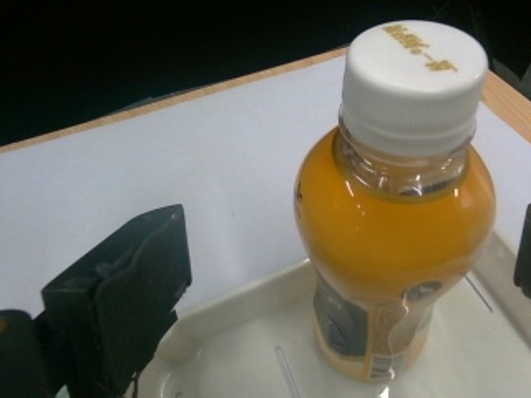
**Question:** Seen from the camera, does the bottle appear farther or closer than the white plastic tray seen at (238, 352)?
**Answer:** closer

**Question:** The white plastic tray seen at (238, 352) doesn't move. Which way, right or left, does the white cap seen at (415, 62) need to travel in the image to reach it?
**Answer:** left

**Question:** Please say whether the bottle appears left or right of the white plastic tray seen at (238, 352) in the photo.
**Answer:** right

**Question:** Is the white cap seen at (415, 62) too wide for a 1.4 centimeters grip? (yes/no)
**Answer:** yes

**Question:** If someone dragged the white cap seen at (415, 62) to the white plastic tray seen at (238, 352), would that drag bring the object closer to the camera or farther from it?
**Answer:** farther

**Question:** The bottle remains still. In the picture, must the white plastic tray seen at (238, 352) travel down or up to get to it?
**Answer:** up

